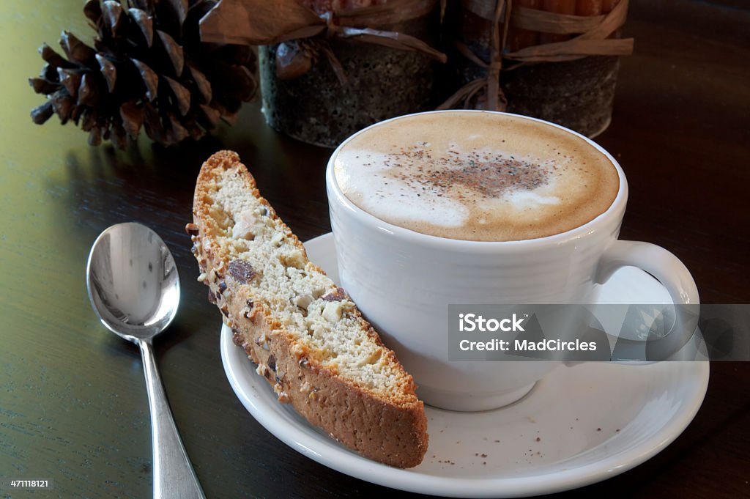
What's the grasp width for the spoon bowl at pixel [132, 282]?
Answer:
~33 millimeters.
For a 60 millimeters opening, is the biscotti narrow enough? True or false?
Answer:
True.
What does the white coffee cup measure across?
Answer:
~101 millimeters.
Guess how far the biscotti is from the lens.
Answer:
~359 millimeters.
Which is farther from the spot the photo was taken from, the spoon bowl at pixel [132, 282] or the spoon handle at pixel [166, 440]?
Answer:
The spoon bowl.
